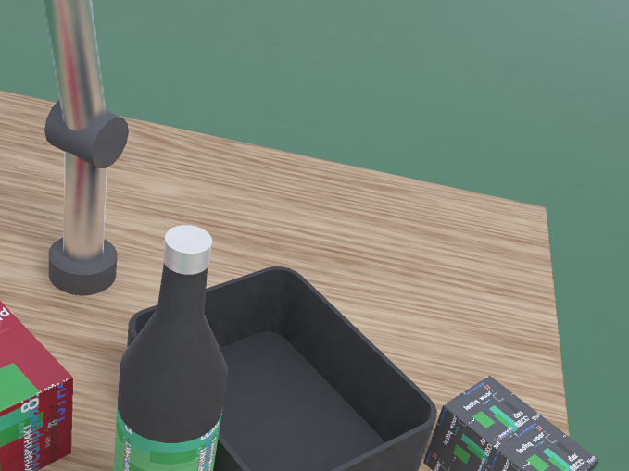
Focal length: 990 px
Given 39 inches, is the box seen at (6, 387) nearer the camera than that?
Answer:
yes
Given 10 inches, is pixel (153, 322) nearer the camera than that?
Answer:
no
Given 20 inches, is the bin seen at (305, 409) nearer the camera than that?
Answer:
no
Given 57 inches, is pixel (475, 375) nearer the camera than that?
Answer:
yes
